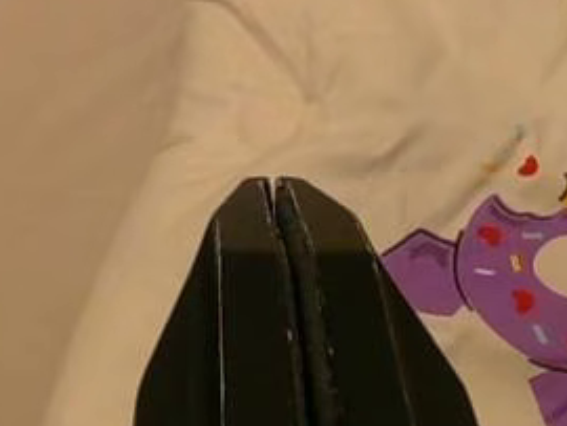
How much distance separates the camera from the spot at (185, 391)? ~3.0 in
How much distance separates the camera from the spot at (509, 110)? ~15.4 in
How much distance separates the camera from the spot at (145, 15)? ~22.1 in
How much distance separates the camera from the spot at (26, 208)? ~20.4 in
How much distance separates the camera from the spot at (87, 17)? ~22.6 in
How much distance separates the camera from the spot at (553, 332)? ~13.6 in
